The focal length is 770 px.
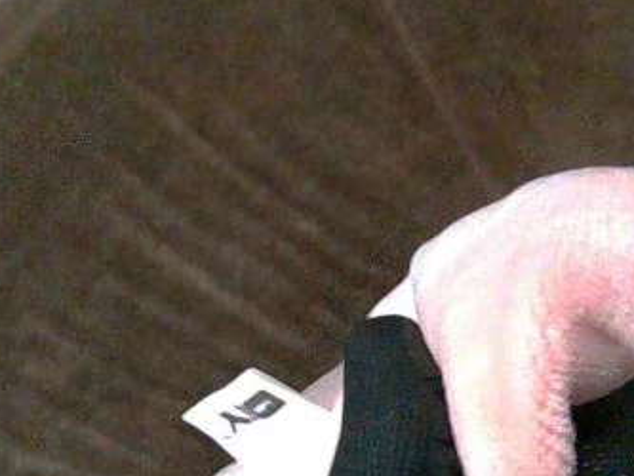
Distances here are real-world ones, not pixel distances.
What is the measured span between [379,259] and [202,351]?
0.439ft

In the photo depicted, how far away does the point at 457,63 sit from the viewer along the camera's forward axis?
325mm

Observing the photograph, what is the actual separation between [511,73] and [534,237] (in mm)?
258

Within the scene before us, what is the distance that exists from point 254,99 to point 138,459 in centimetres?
27.7

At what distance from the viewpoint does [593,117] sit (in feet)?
0.950

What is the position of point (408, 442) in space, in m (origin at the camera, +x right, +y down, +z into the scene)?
(0.008, 0.017, 0.063)

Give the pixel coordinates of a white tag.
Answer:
(238, 408)

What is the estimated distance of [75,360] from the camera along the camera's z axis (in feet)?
1.656

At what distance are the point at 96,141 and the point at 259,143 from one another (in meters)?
0.093

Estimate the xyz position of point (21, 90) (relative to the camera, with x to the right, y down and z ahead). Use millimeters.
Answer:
(-155, -77, 447)

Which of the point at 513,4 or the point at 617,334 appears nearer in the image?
the point at 617,334

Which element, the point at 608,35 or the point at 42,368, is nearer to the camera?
the point at 608,35

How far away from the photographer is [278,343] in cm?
48.4

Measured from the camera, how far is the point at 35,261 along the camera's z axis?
481mm

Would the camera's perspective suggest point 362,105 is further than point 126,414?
No

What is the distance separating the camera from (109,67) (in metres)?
0.418

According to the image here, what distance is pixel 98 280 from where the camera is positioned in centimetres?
47.8

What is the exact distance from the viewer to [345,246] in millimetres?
432
